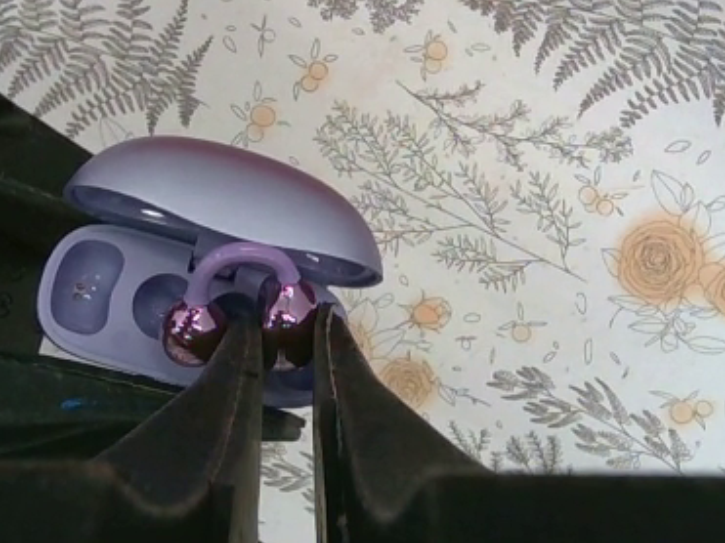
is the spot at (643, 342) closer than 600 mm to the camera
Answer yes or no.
yes

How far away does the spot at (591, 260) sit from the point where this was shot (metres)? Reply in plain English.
The estimated depth of the spot at (591, 260) from the camera is 0.398 m.

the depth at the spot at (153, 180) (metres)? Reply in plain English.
In this image, the depth of the spot at (153, 180) is roughly 0.134 m.

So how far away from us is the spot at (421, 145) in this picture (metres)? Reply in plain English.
From the lens, the spot at (421, 145) is about 0.394 m away.

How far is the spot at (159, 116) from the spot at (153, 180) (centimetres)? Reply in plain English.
Taking depth into account, the spot at (159, 116) and the spot at (153, 180) are 27.8 cm apart.

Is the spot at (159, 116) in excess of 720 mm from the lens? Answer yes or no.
no

